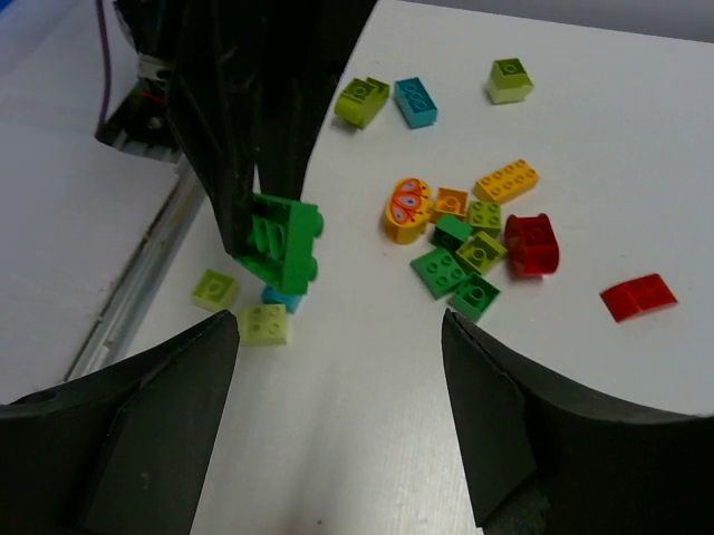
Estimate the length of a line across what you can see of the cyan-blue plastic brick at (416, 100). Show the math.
Physical span ≈ 3.8 cm
Opposite edges: (400, 110), (427, 95)
Apparent span = √((427 − 400)² + (110 − 95)²) = 31 px
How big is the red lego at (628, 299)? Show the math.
Physical span ≈ 5.5 cm
Opposite edges: (607, 306), (667, 288)
Apparent span = √((667 − 607)² + (306 − 288)²) = 63 px
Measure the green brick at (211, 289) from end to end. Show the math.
Physical span ≈ 3.6 cm
Opposite edges: (198, 283), (234, 301)
Apparent span = √((234 − 198)² + (301 − 283)²) = 40 px
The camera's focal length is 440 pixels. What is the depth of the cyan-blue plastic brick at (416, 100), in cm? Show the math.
Distance = focal length × physical span ÷ apparent span = 440 × 3.8 ÷ 31 = 53.9 cm
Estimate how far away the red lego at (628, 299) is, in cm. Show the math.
Distance = focal length × physical span ÷ apparent span = 440 × 5.5 ÷ 63 = 38.4 cm
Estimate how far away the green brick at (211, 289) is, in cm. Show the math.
Distance = focal length × physical span ÷ apparent span = 440 × 3.6 ÷ 40 = 39.6 cm
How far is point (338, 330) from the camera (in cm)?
39.9
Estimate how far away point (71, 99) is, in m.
0.54
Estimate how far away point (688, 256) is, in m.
0.44
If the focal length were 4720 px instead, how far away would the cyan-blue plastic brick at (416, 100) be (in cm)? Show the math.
Distance = focal length × physical span ÷ apparent span = 4720 × 3.8 ÷ 31 = 578.6 cm
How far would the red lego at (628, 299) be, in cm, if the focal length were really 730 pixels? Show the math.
Distance = focal length × physical span ÷ apparent span = 730 × 5.5 ÷ 63 = 63.7 cm
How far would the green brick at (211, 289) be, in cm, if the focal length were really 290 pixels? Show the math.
Distance = focal length × physical span ÷ apparent span = 290 × 3.6 ÷ 40 = 26.1 cm
